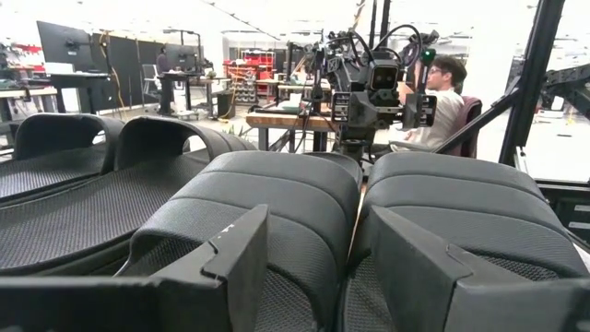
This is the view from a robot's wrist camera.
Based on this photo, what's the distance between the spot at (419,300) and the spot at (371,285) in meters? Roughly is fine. 0.05 m
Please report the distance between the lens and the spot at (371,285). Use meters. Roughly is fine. 0.12 m
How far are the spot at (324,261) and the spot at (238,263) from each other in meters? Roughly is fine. 0.05 m
